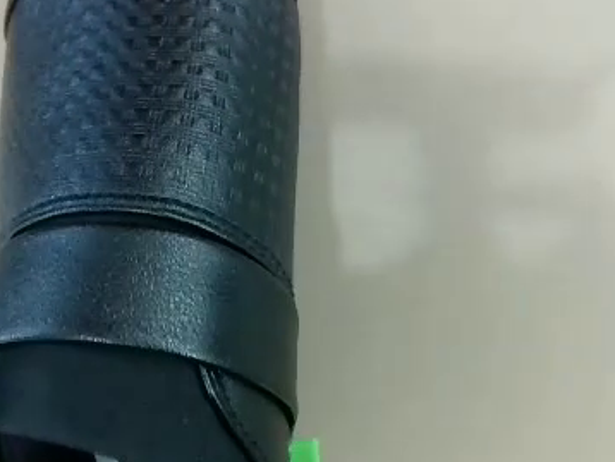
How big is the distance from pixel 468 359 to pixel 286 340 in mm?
93

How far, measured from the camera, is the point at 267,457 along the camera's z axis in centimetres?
10.4

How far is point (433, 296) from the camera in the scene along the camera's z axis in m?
0.188

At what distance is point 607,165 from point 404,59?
7.0 cm

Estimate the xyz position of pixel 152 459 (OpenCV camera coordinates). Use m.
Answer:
(-0.025, 0.036, 0.092)

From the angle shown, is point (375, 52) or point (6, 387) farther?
point (375, 52)

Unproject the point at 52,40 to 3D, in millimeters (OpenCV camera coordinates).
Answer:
(-53, -42, 120)

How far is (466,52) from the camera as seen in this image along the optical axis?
0.583 feet

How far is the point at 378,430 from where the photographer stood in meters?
0.195

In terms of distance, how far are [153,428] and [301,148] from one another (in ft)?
0.365

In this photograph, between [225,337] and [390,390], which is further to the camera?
[390,390]

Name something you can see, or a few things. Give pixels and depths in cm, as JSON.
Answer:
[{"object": "shoe", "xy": [152, 138], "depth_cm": 11.1}]

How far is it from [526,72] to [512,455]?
0.406 feet

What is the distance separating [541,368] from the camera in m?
0.187

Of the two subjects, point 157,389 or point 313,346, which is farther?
point 313,346

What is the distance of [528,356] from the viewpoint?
187 millimetres

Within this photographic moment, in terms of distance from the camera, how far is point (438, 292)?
18.8cm

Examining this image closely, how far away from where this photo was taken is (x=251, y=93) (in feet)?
0.399
